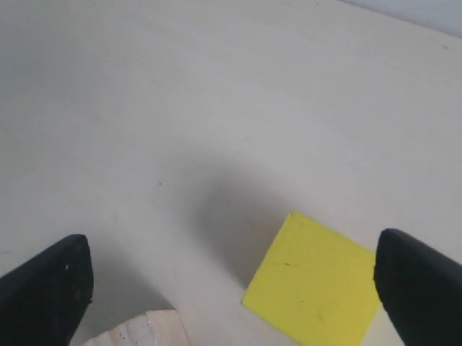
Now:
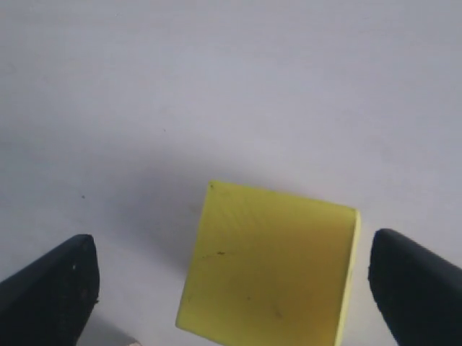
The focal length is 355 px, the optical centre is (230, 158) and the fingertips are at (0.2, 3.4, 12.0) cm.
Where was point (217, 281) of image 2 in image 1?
[280, 283]
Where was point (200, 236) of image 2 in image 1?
[273, 248]
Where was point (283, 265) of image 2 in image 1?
[332, 285]
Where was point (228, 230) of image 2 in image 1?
[297, 250]
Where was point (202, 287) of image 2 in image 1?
[267, 283]
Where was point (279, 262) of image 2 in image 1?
[330, 282]
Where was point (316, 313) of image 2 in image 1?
[349, 323]
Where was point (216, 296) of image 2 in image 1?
[277, 293]
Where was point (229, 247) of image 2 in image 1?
[295, 262]
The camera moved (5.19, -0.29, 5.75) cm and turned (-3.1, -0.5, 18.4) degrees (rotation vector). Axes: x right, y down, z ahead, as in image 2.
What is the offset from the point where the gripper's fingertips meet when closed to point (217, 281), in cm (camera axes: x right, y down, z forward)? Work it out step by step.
Match in image 1: (280, 283)
Lens distortion: small
Corrected for the turn = (280, 283) rotated by (3.1, 0.5, -18.4) degrees = (316, 240)
Disparity in x = 316 - 217 = 99 px
Pixels from centre = 316 - 230 = 86 px
Depth = (focal length * move right - pixels from centre * move ahead) / disparity = (355 * 5.19 - 86 * 5.75) / 99 = (1842.45 - 494.5) / 99 = 1347.95 / 99 = 13.6 cm
Right of the camera = (x - centre x) * depth / focal length = (217 - 230) * 13.6 / 355 = -0.5 cm
Down from the camera = (y - centre y) * depth / focal length = (281 - 158) * 13.6 / 355 = 4.7 cm
From the fingertips = (right, down, depth) - fingertips = (-0.5, 4.7, 13.6) - (0.2, 3.4, 12.0) = (-0.7, 1.3, 1.6) cm
Between the fingers? no
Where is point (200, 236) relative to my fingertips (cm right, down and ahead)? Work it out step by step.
Match in image 1: (273, 248)
Lens distortion: small
Corrected for the turn = (273, 248) rotated by (3.1, 0.5, -18.4) degrees = (299, 210)
Disparity in x = 299 - 200 = 99 px
Pixels from centre = 299 - 230 = 69 px
Depth = (focal length * move right - pixels from centre * move ahead) / disparity = (355 * 5.19 - 69 * 5.75) / 99 = (1842.45 - 396.75) / 99 = 1445.7 / 99 = 14.6 cm
Right of the camera = (x - centre x) * depth / focal length = (200 - 230) * 14.6 / 355 = -1.2 cm
Down from the camera = (y - centre y) * depth / focal length = (236 - 158) * 14.6 / 355 = 3.2 cm
From the fingertips = (right, down, depth) - fingertips = (-1.2, 3.2, 14.6) - (0.2, 3.4, 12.0) = (-1.4, -0.2, 2.6) cm
Between the fingers? no
